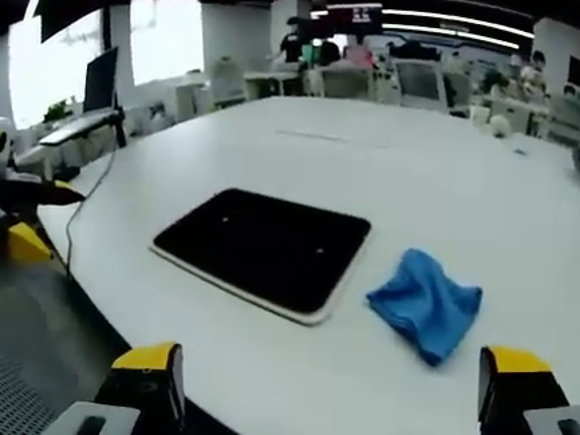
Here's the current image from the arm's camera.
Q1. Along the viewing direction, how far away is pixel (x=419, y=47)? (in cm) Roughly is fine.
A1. 156 centimeters

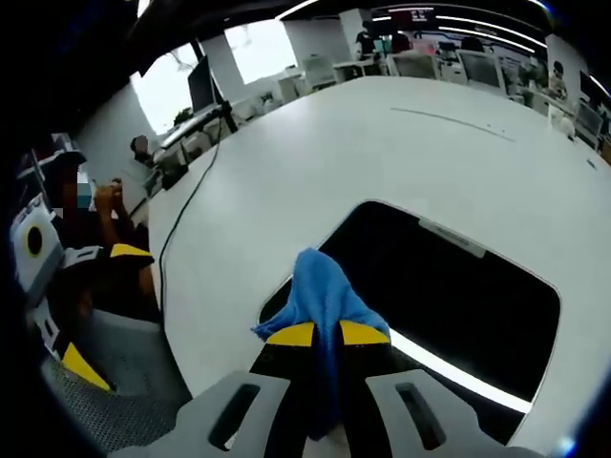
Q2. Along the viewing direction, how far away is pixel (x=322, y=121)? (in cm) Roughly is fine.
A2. 40 centimeters

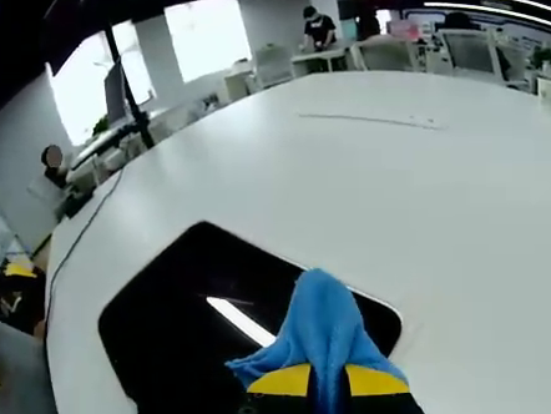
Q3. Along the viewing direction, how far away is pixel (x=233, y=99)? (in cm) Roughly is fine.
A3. 431 centimeters

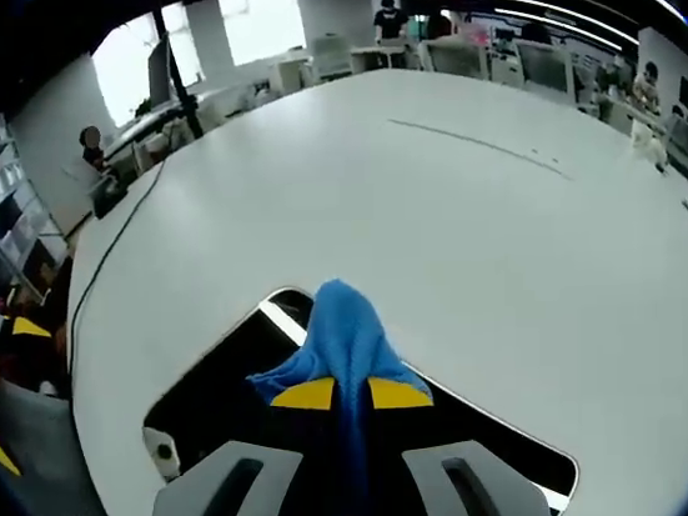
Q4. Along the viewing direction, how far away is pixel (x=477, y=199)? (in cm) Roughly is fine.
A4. 22 centimeters

